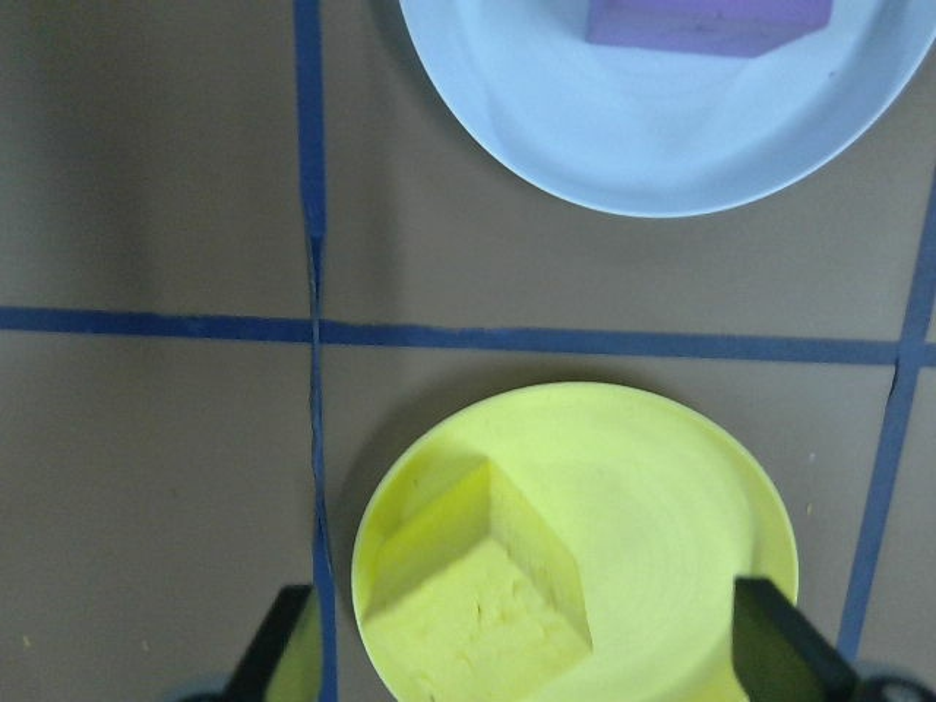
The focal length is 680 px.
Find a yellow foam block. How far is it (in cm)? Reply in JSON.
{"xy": [477, 600], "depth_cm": 25.5}
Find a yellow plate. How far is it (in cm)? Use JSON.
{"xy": [660, 541], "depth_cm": 31.8}
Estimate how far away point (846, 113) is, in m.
0.254
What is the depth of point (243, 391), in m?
0.305
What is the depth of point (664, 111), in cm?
26.4
